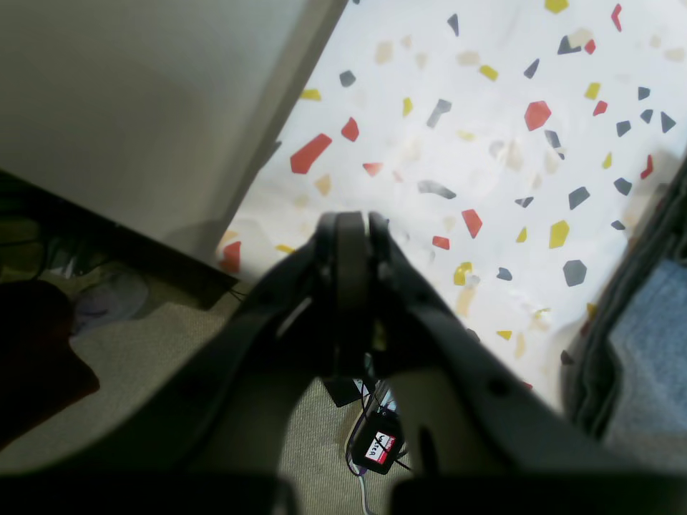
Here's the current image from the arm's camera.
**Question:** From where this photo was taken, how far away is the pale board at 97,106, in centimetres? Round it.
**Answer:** 17 centimetres from the camera.

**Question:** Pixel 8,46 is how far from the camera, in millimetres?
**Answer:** About 158 millimetres from the camera.

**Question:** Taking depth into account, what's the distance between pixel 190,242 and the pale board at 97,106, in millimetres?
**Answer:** I get 68 millimetres.

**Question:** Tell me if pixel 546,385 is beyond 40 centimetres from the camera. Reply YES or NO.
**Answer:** NO

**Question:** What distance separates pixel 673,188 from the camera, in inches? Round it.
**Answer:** 8 inches.

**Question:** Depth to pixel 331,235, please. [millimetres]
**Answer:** That's 106 millimetres.

